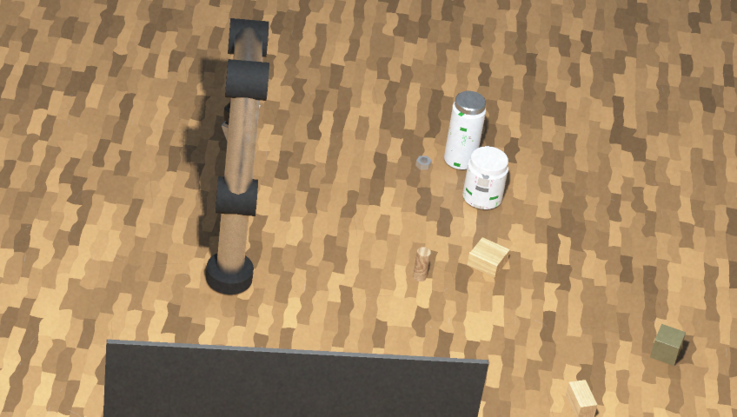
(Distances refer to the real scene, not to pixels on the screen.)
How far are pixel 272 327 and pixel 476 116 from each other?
1.968 ft

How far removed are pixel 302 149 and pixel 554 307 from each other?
597 mm

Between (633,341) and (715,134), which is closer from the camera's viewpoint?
(633,341)

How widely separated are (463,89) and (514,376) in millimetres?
786

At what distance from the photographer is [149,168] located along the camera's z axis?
13.491 feet

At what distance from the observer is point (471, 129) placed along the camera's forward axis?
413.4 centimetres

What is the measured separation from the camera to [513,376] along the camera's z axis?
3815mm

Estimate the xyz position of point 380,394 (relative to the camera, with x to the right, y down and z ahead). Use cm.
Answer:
(1.7, 27.1, 320.5)

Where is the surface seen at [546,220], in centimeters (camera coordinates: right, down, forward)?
(33.3, 2.2, 412.7)

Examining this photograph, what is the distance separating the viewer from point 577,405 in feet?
12.29

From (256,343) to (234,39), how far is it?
53.9cm

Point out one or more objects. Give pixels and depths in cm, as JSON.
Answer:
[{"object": "block", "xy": [580, 399], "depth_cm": 374.6}]

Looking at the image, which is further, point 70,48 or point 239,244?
point 70,48

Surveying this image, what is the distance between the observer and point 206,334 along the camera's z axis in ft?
12.49

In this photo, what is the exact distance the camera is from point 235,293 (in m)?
3.88

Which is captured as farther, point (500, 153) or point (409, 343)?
point (500, 153)

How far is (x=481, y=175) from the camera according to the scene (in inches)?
160.39

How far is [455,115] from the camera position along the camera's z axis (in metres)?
4.13
